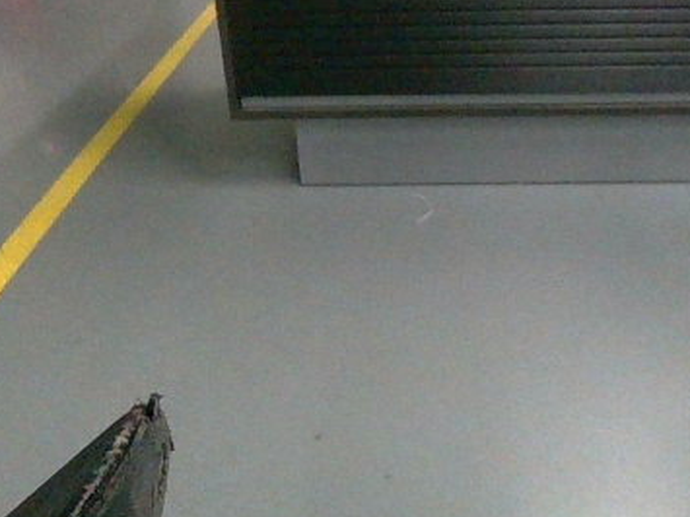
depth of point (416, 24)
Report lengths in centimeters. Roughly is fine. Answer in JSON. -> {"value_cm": 115}
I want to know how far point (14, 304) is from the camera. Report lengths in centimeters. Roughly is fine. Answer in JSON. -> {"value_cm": 111}
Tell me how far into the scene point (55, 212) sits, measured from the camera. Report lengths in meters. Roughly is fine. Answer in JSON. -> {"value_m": 1.33}
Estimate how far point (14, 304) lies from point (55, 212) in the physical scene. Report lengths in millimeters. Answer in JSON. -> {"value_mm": 256}
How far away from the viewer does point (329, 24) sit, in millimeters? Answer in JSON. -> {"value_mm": 1167}
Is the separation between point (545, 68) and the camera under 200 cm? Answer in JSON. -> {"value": true}
